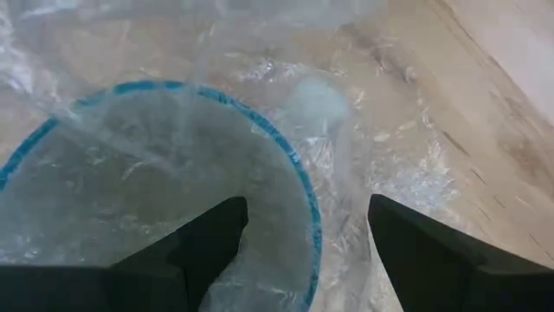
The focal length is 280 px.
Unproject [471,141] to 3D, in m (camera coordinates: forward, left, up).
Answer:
(0.196, -0.136, 0.011)

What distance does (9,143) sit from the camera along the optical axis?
15.7 centimetres

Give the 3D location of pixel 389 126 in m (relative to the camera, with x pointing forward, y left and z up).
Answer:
(0.192, -0.076, 0.021)

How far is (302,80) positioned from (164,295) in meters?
0.16

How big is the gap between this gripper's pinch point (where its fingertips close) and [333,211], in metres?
0.07

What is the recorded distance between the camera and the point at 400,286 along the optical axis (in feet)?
0.28

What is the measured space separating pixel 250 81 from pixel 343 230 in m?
0.11

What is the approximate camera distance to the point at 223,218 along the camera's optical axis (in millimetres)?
84

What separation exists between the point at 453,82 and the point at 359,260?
0.461 ft

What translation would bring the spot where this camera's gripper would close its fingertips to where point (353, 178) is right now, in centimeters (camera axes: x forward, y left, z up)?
(7.5, -3.9, 0.5)

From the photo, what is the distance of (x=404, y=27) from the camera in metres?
0.20

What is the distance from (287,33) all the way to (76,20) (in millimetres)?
132

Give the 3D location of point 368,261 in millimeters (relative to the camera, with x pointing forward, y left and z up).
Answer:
(180, -58, -67)

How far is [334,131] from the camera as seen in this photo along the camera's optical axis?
181 mm

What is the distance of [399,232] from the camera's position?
84 millimetres

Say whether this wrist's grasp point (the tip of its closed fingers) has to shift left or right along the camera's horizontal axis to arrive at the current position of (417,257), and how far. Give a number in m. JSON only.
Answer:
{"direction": "right", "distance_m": 0.027}

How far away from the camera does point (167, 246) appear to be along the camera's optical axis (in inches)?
2.54

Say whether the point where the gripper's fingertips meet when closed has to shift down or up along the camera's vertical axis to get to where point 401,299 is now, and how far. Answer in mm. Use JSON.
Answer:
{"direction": "down", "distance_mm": 25}

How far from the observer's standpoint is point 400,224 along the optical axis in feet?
0.27

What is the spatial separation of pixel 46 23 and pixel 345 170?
20.3 cm

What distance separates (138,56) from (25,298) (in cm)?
17.0

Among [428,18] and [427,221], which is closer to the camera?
[427,221]

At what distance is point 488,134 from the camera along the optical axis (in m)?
0.20

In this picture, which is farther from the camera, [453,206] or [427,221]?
[453,206]
